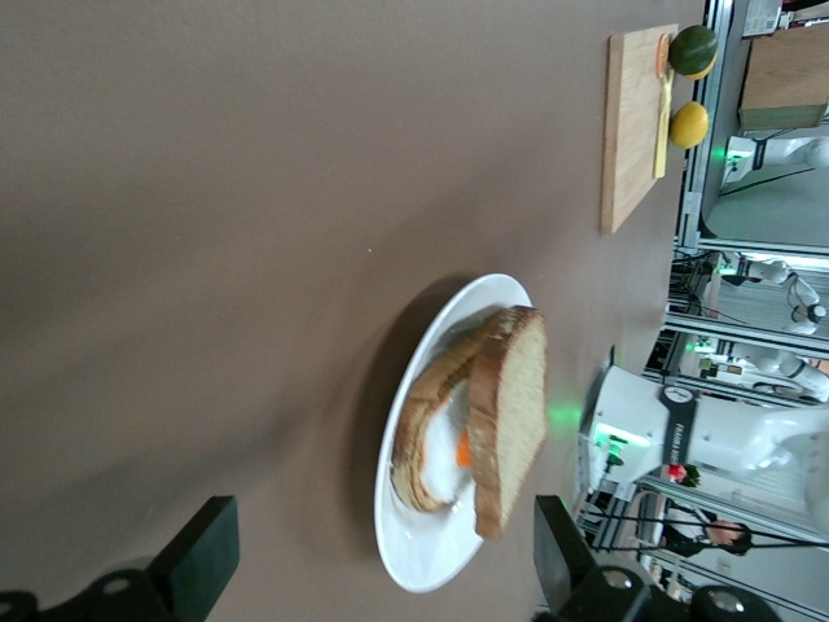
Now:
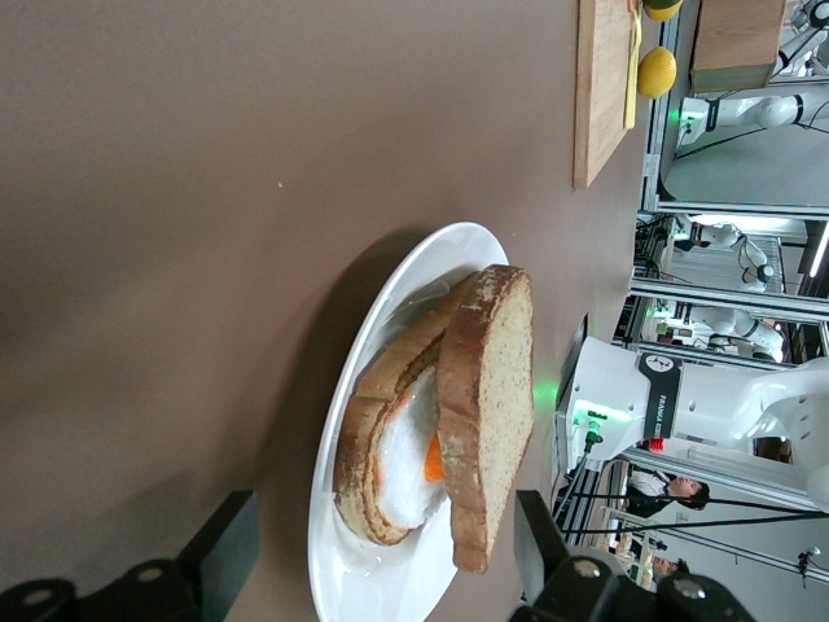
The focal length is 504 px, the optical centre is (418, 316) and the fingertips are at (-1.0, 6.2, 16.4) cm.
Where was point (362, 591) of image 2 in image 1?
[405, 545]
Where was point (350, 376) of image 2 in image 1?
[407, 382]
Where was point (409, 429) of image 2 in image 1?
[447, 424]
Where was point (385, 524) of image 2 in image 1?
[424, 494]
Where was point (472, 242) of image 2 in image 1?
[501, 288]
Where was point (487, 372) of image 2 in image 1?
[505, 384]
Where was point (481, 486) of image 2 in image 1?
[497, 470]
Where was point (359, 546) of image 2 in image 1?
[404, 511]
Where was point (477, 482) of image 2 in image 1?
[494, 466]
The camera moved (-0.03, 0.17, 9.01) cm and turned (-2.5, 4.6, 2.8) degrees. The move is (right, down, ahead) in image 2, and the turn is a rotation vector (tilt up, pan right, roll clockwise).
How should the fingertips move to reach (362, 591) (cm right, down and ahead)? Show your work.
Same point in image 1: (405, 545)
Lens distortion: small
Corrected for the turn = (405, 545) rotated by (2.5, -4.6, -2.8) degrees = (376, 521)
Disparity in y = 521 - 591 = -70 px
Pixels from centre = 521 - 316 = 205 px
Depth = (focal length * move down - pixels from centre * move ahead) / disparity = (504 * 0.17 - 205 * 9.01) / (-70) = (85.68 - 1847.05) / (-70) = -1761.37 / (-70) = 25.2 cm
Right of the camera ≈ -2.9 cm
Down from the camera ≈ 13.9 cm
From the fingertips = (right, down, depth) - fingertips = (-2.9, 13.9, 25.2) - (-1.0, 6.2, 16.4) = (-1.9, 7.7, 8.8) cm
Would closing now pinch that exact spot? no
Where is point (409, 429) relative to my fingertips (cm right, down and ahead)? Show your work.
Same point in image 1: (447, 424)
Lens distortion: small
Corrected for the turn = (447, 424) rotated by (2.5, -4.6, -2.8) degrees = (411, 400)
Disparity in y = 400 - 429 = -29 px
Pixels from centre = 400 - 316 = 84 px
Depth = (focal length * move down - pixels from centre * move ahead) / disparity = (504 * 0.17 - 84 * 9.01) / (-29) = (85.68 - 756.84) / (-29) = -671.16 / (-29) = 23.1 cm
Right of the camera = (x - centre x) * depth / focal length = (409 - 418) * 23.1 / 504 = -0.4 cm
Down from the camera = (y - centre y) * depth / focal length = (429 - 316) * 23.1 / 504 = 5.2 cm
From the fingertips = (right, down, depth) - fingertips = (-0.4, 5.2, 23.1) - (-1.0, 6.2, 16.4) = (0.6, -1.0, 6.7) cm
Would closing now pinch that exact spot? no
